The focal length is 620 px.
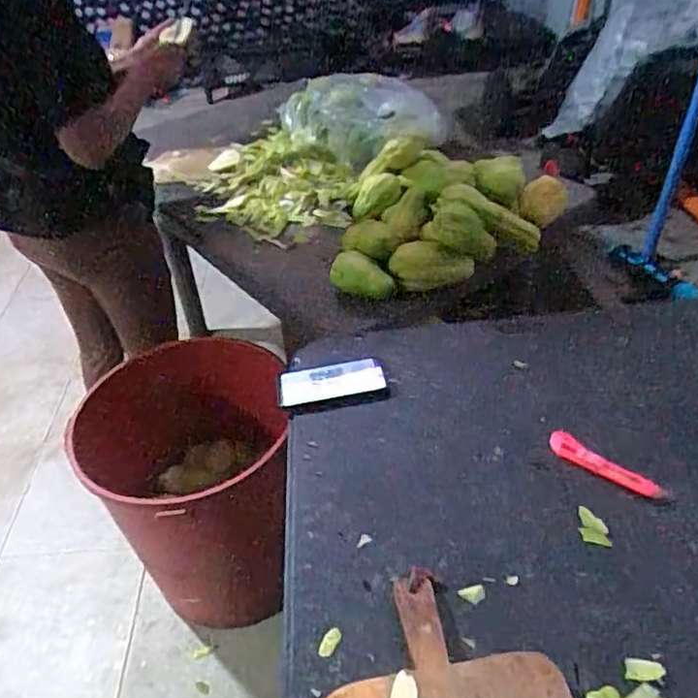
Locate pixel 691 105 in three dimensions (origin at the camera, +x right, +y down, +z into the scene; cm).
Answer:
(96.0, -68.4, 176.2)

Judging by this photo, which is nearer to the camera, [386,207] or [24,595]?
[386,207]

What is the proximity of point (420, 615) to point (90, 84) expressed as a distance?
3.252 feet

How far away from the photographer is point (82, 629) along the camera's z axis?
143.0cm

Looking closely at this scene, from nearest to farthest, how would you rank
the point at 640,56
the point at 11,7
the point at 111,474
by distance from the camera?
1. the point at 11,7
2. the point at 111,474
3. the point at 640,56

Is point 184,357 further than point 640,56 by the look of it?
No

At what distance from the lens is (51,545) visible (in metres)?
1.608

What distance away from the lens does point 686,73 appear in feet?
6.001

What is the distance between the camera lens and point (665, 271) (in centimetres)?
176.7

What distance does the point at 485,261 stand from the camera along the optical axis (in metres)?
1.163

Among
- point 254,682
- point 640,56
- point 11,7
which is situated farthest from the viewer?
point 640,56

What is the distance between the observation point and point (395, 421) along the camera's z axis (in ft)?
2.916

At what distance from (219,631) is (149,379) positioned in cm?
59.7

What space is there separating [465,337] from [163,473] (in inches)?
33.17

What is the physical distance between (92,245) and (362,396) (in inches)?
28.42

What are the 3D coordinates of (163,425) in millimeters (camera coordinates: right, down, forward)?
(-442, 181, 1479)

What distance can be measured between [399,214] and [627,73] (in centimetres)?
134.7

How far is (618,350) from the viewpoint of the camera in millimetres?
961

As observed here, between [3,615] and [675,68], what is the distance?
92.22 inches

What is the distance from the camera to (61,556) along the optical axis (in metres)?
1.573

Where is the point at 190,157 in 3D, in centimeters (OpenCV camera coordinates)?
(-42.2, -51.0, 165.7)

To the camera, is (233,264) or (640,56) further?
(640,56)

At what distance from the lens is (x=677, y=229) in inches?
86.61
